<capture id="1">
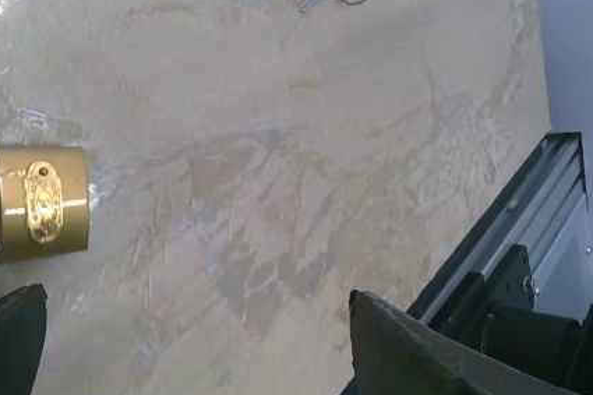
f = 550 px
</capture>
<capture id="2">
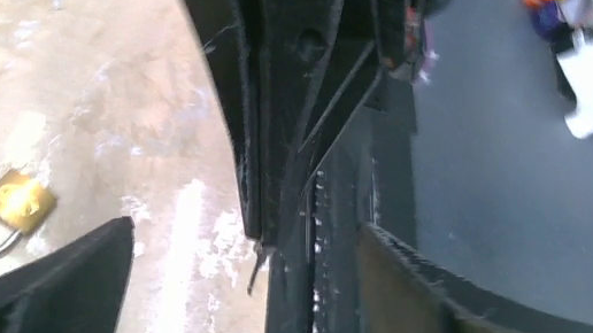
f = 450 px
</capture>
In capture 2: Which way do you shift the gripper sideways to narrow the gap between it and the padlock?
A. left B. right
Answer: A
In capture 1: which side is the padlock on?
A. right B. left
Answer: B
